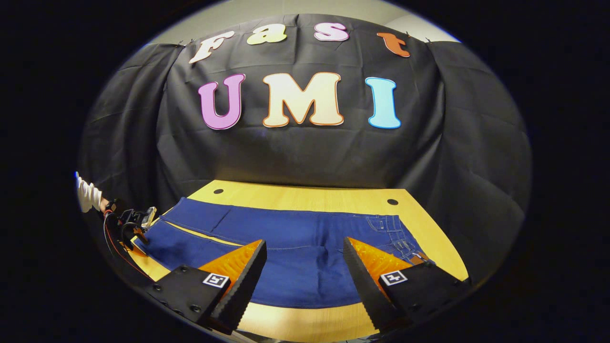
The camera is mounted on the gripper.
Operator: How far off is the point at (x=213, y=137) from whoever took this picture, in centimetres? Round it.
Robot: 76 cm.
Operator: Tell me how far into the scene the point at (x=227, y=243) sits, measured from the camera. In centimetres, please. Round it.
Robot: 38 cm.
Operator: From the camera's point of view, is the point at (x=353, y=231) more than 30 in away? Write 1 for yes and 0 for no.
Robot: 0
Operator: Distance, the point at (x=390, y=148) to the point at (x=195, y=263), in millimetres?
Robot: 971 mm.
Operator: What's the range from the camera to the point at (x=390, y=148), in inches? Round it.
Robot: 28 in.
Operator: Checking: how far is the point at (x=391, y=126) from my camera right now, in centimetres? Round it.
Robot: 67 cm.
